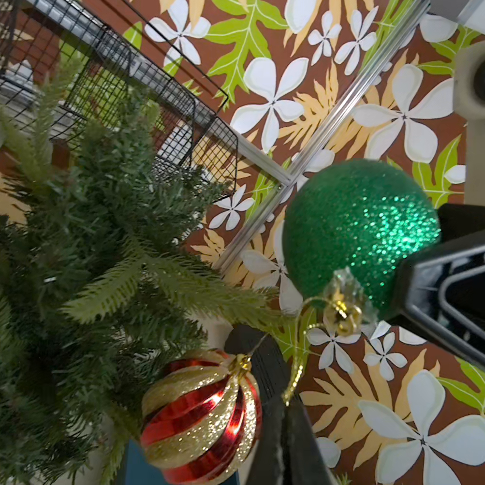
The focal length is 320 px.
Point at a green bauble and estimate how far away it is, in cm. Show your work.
Pixel: (355, 224)
Edges: (310, 297), (402, 170)
Size in pixels = √((402 − 310)² + (297 − 170)²) = 157 px
Real size ≈ 5.1 cm
Distance = focal length × real size ÷ size in pixels = 320 × 5.1 ÷ 157 = 10.4 cm
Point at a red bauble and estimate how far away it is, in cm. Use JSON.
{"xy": [198, 416], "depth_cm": 18.5}
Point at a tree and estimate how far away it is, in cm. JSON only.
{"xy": [49, 264], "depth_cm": 18.1}
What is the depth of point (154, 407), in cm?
19.5
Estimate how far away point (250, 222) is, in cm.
97.4
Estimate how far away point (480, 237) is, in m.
0.11
